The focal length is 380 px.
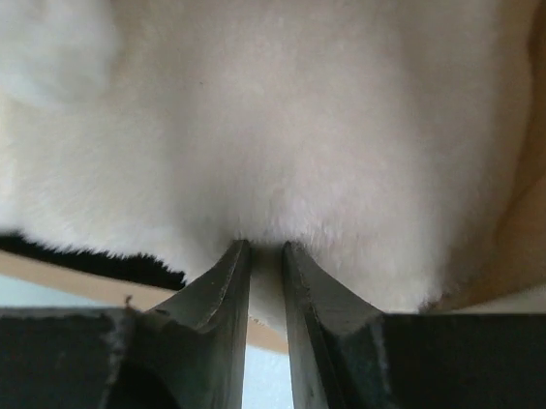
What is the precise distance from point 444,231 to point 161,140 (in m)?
0.122

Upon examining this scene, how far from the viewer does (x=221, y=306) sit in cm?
8.1

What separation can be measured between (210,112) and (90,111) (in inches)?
2.06

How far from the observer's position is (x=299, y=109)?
153 mm

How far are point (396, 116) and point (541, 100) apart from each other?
6.0 centimetres

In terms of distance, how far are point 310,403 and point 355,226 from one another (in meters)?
0.089

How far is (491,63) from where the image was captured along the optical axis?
15.7cm

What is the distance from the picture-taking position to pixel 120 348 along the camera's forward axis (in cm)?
3.3

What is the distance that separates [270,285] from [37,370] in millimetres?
120

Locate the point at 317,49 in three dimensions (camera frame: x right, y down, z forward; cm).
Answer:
(1.8, -6.3, 15.3)

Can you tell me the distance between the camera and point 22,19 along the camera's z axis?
0.141m

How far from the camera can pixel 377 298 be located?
14.6cm

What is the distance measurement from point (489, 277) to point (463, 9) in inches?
4.32

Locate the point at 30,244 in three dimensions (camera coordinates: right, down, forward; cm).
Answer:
(-10.7, 1.8, 16.4)

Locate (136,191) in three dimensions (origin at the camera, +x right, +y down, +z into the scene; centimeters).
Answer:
(-5.7, -0.5, 15.8)

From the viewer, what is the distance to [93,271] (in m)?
0.167

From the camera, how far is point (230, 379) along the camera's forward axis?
0.263 ft

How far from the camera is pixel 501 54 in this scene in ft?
0.517
